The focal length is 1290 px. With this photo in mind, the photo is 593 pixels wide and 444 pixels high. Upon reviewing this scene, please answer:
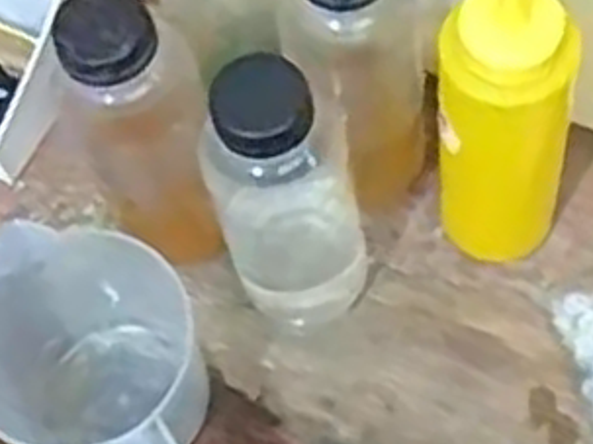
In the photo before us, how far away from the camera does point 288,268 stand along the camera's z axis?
2.127 feet

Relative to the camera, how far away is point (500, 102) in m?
0.533

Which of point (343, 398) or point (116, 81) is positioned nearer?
point (116, 81)

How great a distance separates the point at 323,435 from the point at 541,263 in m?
0.145

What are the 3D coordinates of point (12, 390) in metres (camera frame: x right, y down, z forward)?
(-0.133, 0.079, 0.621)

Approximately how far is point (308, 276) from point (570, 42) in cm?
19.5

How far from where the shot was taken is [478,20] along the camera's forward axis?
0.514 metres

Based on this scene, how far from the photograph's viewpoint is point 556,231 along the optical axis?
672 mm

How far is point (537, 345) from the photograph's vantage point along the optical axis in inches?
26.07

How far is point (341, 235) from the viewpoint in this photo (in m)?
0.637

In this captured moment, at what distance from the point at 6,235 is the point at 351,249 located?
0.163 metres

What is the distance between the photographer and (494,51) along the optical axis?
51.3 centimetres

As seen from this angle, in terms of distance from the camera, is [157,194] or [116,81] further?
[157,194]

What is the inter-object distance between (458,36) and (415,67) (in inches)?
2.83

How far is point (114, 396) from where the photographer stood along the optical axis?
2.190ft

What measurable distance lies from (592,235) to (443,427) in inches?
5.21

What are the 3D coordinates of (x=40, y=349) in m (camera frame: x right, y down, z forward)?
(-0.124, 0.062, 0.642)

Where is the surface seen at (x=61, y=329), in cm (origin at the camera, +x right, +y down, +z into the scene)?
(-11.7, 5.4, 66.2)

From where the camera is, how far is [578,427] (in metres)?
0.630

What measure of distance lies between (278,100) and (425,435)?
20.7cm
